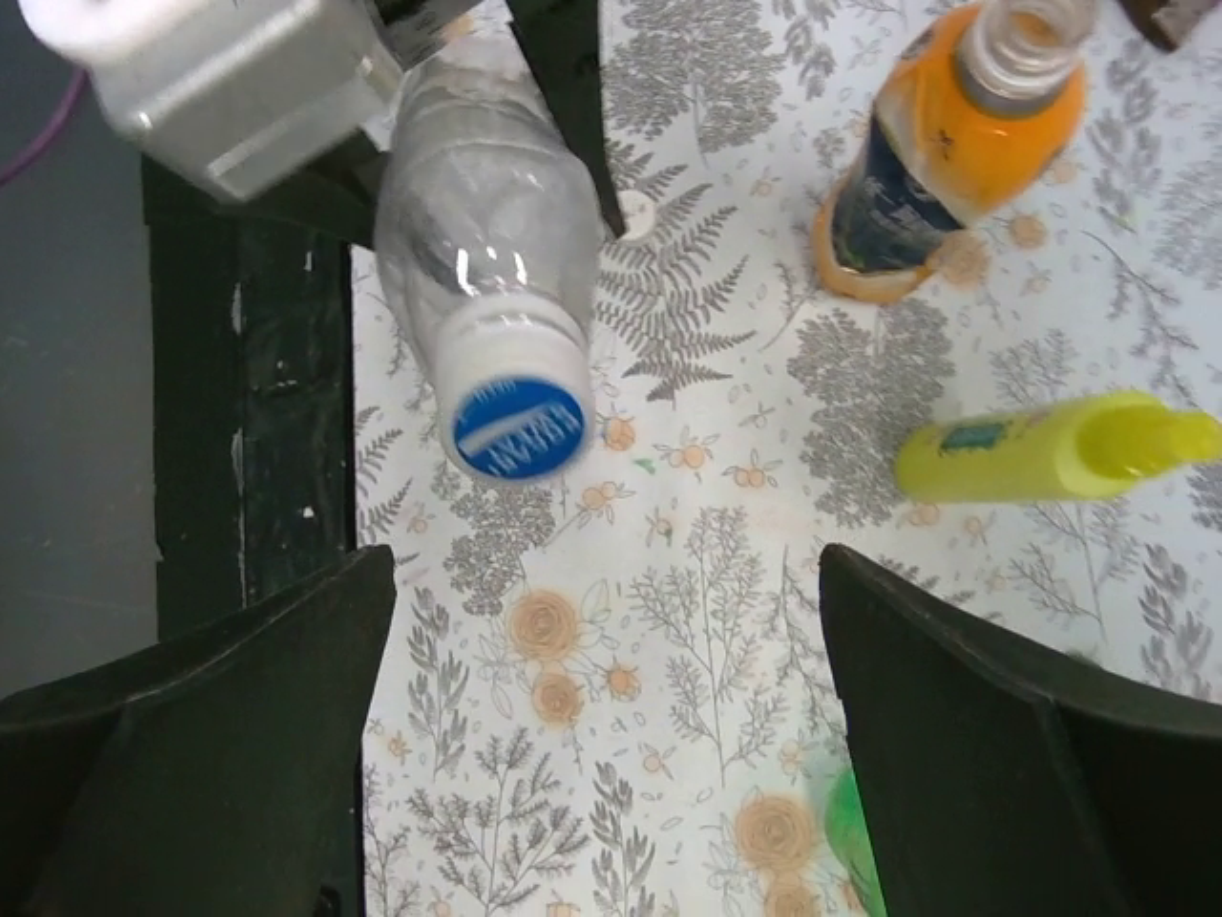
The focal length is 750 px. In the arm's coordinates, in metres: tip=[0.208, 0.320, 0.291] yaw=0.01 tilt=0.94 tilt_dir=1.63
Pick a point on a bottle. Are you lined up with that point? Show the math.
Bottle: pixel (978, 106)
Spot straight below the gripper: (645, 535)
Offset right in the image ≈ 0.109 m
Offset up in the image ≈ 0.136 m
Image right, in the arm's axes = (cos(yaw), sin(yaw)) = (cos(0.01), sin(0.01)) = (1.000, 0.010)
Image up, in the arm's axes = (-sin(yaw), cos(yaw)) = (-0.010, 1.000)
Move = offset right × image right + offset up × image up = 0.109 × (1.000, 0.010) + 0.136 × (-0.010, 1.000) = (0.108, 0.137) m
Goal = tip + move = (0.208, 0.320) + (0.108, 0.137) = (0.316, 0.457) m
Distance to move = √(0.108² + 0.137²) = 0.174 m
Lined up (within 0.02 m)? 0.174 ≥ 0.02, so no
